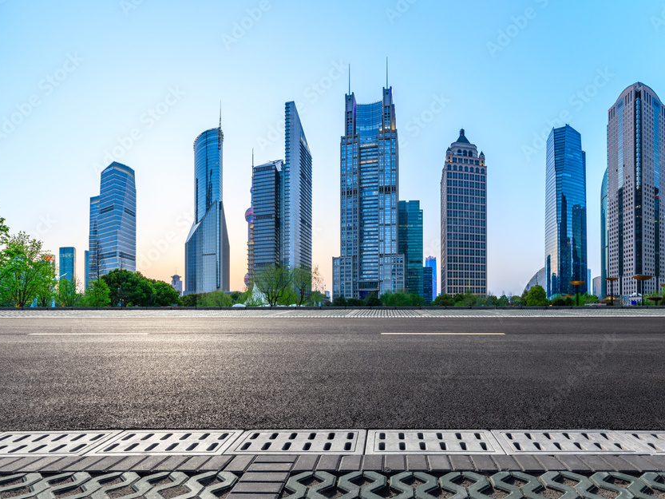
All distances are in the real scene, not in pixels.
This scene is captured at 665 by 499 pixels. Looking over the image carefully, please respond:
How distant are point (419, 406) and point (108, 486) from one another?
8.49 ft

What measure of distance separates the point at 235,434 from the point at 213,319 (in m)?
11.6

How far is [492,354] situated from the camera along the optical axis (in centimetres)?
631

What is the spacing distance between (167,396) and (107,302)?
2349 inches

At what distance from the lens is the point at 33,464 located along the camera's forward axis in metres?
2.75

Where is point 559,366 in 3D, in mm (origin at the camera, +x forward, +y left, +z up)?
(5432, -3149, -1635)

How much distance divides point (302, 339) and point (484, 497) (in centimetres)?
626

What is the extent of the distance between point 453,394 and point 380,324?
24.0ft

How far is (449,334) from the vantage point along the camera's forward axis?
29.1 feet

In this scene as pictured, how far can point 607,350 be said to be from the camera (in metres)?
6.69

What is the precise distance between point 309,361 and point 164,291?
3034 inches

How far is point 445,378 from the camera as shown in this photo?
4.83 metres

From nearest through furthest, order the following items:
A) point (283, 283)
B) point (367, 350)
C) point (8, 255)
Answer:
point (367, 350), point (8, 255), point (283, 283)

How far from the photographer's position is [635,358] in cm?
595

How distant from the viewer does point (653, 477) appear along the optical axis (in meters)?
2.35

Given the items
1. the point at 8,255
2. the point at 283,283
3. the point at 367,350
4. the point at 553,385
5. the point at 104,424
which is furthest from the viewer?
the point at 283,283

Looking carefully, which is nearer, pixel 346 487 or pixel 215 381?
pixel 346 487

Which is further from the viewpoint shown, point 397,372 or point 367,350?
point 367,350

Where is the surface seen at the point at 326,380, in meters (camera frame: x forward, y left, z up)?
(4.84, 0.07, -1.59)

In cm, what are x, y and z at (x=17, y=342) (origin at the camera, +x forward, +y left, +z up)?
(805, 609, -182)

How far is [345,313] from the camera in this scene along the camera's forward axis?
17.6m

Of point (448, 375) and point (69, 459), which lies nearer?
point (69, 459)

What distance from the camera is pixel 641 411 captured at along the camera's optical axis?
12.0 feet
